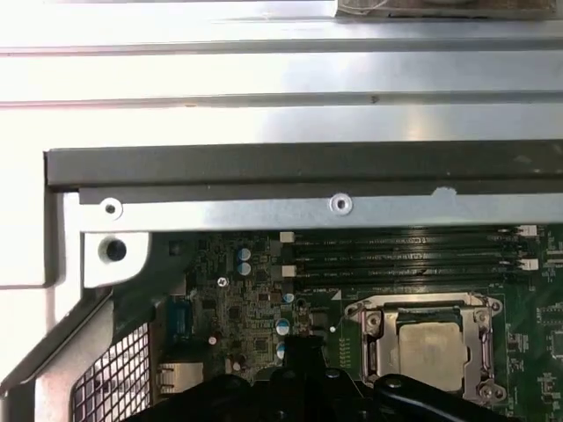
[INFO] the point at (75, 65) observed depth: 9.8 in.
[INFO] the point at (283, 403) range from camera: 3.7 in.
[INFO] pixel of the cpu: (428, 343)
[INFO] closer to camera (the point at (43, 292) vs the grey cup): Can't see any grey cup.
